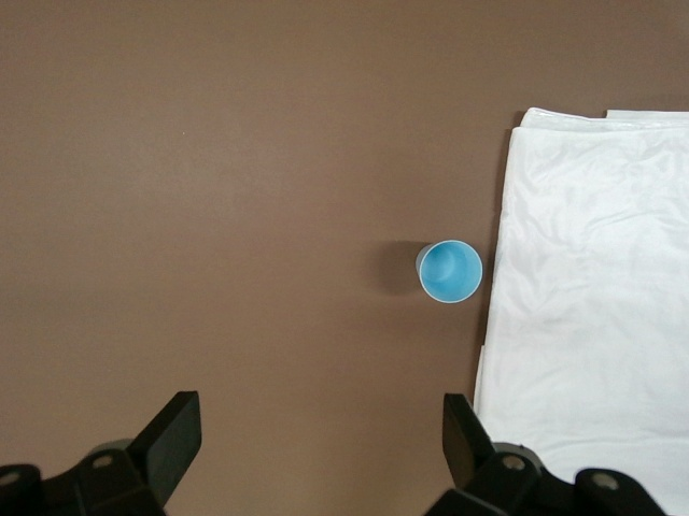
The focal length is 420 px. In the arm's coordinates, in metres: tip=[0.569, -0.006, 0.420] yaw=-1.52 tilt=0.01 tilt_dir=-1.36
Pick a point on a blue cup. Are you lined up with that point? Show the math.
Blue cup: at (448, 263)
Where the gripper would land: (337, 281)
Offset right in the image: about 0.154 m
Offset up in the image: about 0.022 m
Image right, in the arm's axes = (cos(yaw), sin(yaw)) = (cos(-1.52), sin(-1.52)) = (0.051, -0.999)
Image up, in the arm's axes = (-sin(yaw), cos(yaw)) = (0.999, 0.051)
Move = offset right * image right + offset up * image up = 0.154 * (0.051, -0.999) + 0.022 * (0.999, 0.051) = (0.030, -0.153) m
New position = tip + move = (0.569, -0.006) + (0.030, -0.153) = (0.599, -0.159) m
Distance to move = sqrt(0.030^2 + (-0.153)^2) = 0.156 m
Lined up (within 0.02 m)? 0.156 >= 0.02, so no
